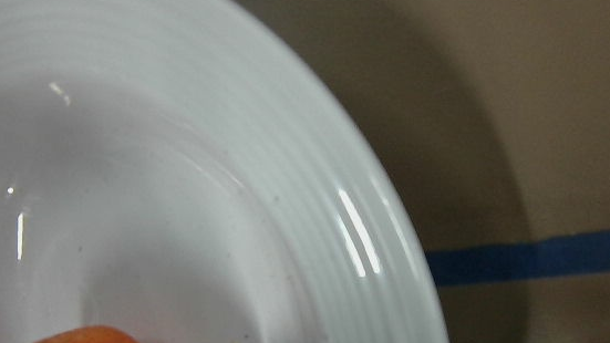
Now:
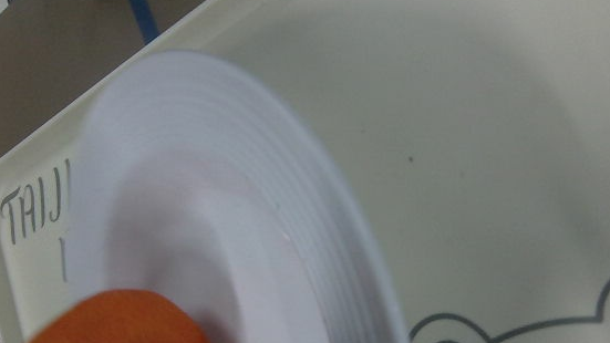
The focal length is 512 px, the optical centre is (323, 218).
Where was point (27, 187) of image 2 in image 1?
out of view
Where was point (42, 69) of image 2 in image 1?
out of view
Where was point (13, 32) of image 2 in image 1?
out of view
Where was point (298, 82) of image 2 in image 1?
out of view
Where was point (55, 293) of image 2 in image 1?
out of view
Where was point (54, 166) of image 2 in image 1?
out of view
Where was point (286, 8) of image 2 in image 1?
out of view
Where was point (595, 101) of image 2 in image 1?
out of view
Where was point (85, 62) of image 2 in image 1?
out of view
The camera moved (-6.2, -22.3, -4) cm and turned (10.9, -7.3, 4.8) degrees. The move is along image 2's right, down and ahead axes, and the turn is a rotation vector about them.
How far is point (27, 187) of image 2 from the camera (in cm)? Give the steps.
In image 1: out of view, so can't triangulate
Depth ~ 31.7 cm
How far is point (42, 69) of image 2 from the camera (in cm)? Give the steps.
In image 1: out of view, so can't triangulate
Depth ~ 30.5 cm
